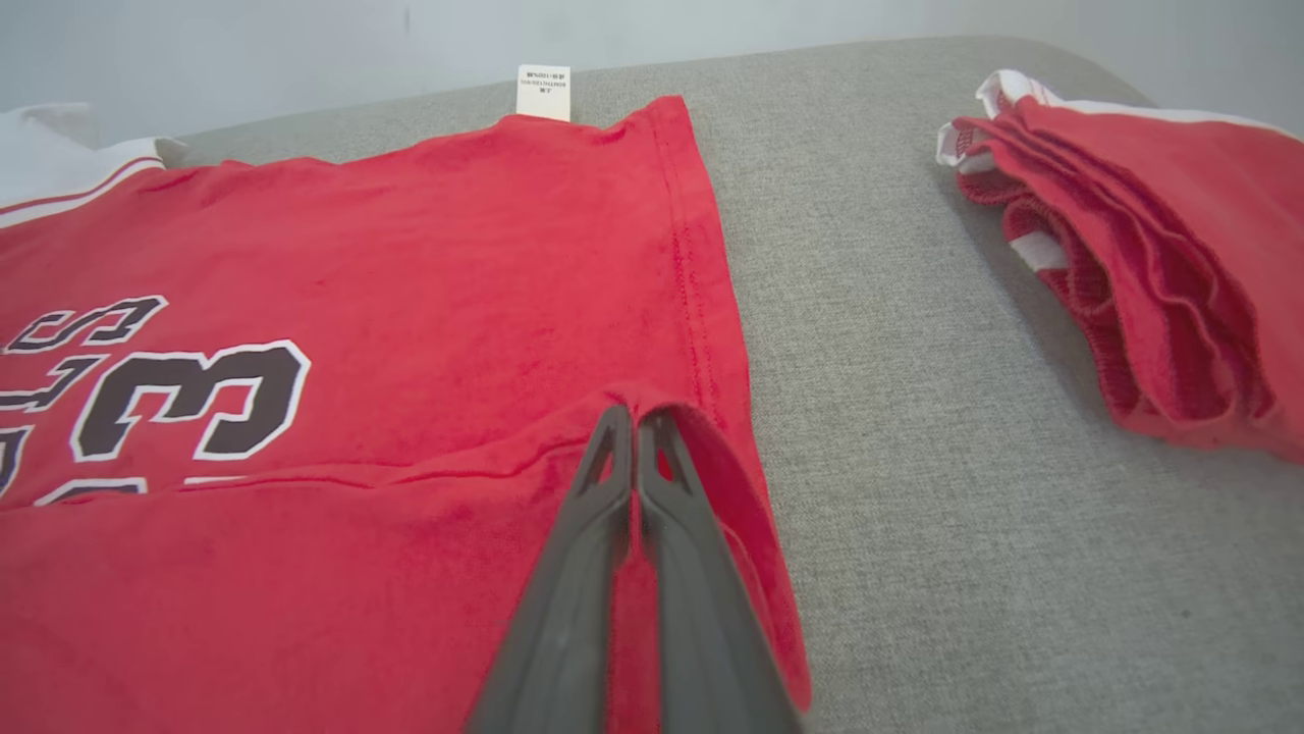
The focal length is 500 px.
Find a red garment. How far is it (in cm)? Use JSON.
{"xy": [1161, 190], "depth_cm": 12.3}
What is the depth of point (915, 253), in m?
0.182
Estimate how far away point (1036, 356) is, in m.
0.156
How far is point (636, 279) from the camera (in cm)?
18.1
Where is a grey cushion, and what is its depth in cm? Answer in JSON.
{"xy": [1047, 562], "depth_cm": 12.5}
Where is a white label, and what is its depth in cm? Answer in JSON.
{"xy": [541, 80], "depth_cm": 23.9}
